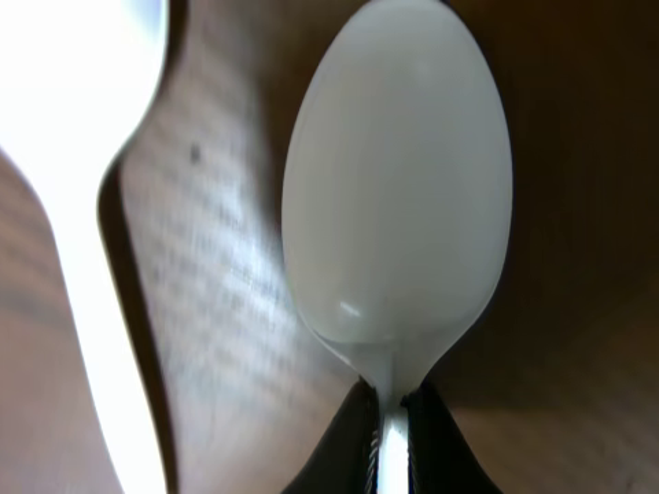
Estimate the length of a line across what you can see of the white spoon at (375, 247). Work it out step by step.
True size ≈ 3.9 cm
Edge pixels: (283, 247), (505, 247)
Size in pixels = 505 − 283 = 222 px
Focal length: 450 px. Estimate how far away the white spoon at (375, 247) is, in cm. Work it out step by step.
Distance = focal length × true size ÷ size in pixels = 450 × 3.9 ÷ 222 = 7.9 cm
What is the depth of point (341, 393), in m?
0.100
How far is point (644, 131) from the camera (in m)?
0.069
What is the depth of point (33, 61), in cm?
6.4
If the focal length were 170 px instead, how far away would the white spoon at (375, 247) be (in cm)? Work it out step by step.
Distance = focal length × true size ÷ size in pixels = 170 × 3.9 ÷ 222 = 3.0 cm
